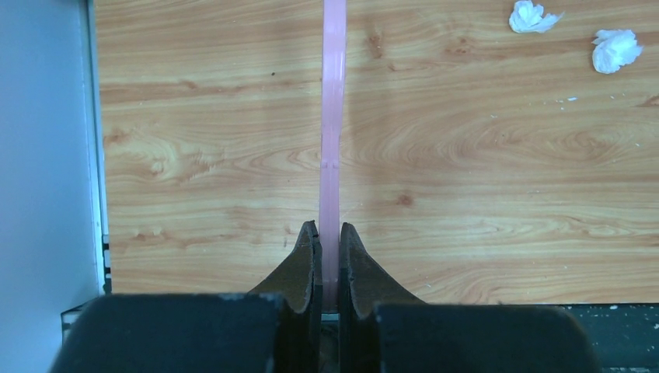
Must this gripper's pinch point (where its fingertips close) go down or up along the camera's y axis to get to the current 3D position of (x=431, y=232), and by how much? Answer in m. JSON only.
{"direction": "down", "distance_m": 0.028}

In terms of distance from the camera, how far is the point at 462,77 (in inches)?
13.75

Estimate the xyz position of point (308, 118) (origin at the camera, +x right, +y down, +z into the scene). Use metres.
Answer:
(-0.029, -0.078, 0.367)

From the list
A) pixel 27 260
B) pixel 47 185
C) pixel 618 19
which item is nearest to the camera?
pixel 618 19

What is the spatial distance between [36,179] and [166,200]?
14.5cm

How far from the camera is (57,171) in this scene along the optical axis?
1.305 feet

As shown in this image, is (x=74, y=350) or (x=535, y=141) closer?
(x=74, y=350)

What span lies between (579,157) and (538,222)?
0.078m

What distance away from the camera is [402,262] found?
0.360 meters

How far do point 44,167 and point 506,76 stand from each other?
52.2cm

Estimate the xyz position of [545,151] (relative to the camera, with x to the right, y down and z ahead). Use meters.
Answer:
(0.216, -0.040, 0.343)

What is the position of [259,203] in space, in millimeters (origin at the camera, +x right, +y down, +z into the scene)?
(-85, 16, 374)

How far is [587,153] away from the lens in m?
0.339

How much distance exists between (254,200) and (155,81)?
179mm

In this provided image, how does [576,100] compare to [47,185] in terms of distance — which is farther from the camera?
[47,185]

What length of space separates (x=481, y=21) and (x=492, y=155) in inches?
5.48

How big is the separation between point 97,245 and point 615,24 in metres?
0.651

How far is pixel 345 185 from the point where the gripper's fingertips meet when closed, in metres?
0.216

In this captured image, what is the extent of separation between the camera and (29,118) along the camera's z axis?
369mm

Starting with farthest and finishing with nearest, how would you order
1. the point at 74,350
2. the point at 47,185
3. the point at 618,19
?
the point at 47,185 → the point at 618,19 → the point at 74,350

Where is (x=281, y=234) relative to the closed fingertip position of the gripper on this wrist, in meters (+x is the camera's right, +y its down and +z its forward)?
(-0.058, 0.032, 0.223)

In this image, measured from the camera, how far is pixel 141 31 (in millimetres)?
382

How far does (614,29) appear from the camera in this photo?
33.3 centimetres

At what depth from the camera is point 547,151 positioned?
343mm

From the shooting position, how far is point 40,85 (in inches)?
14.99

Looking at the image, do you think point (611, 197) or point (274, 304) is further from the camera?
point (611, 197)

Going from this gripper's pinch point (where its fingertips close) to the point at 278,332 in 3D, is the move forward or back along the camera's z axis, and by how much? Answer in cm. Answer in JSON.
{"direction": "back", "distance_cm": 11.6}
